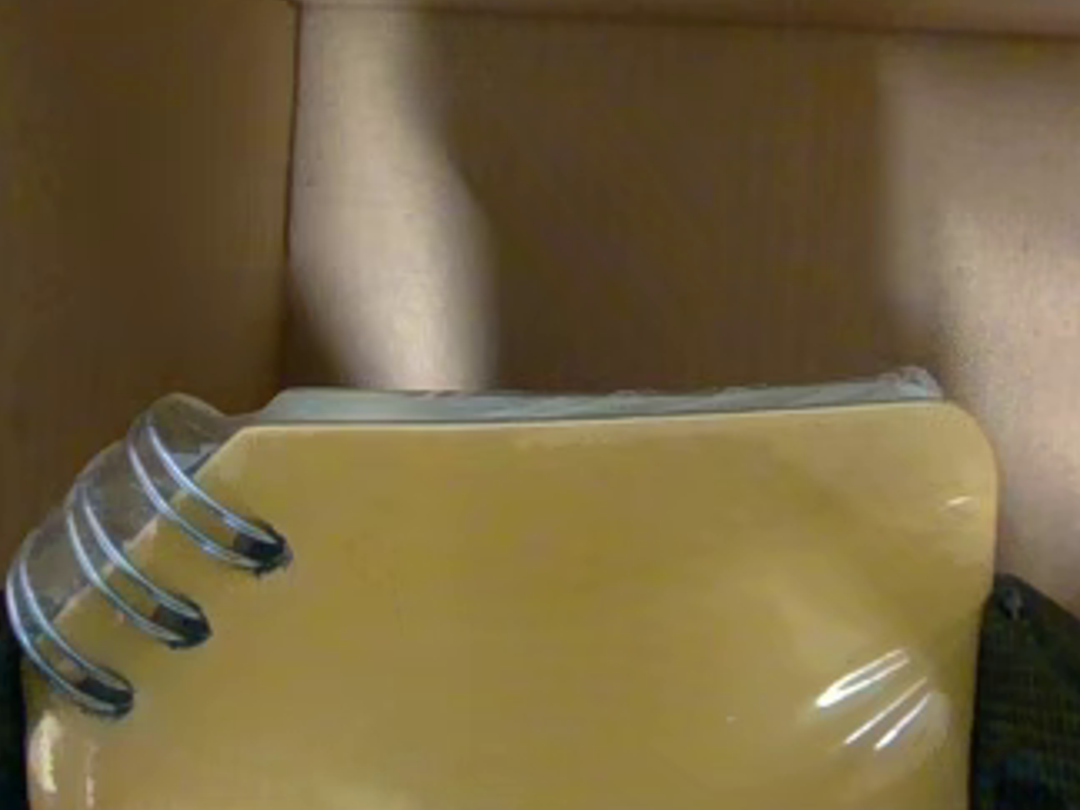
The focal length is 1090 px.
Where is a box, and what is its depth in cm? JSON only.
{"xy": [638, 31], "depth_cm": 17.3}
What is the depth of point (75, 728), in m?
0.082
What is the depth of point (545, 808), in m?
0.082
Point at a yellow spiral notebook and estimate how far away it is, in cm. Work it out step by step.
Position in the image: (525, 645)
Opposite edges: (28, 643), (975, 637)
Size in pixels = √((975 − 28)² + (643 − 637)²) = 947 px
Real size ≈ 7.4 cm
Distance from the camera = focal length × real size / size in pixels = 1090 × 7.4 / 947 = 8.5 cm
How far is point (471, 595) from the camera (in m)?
0.083
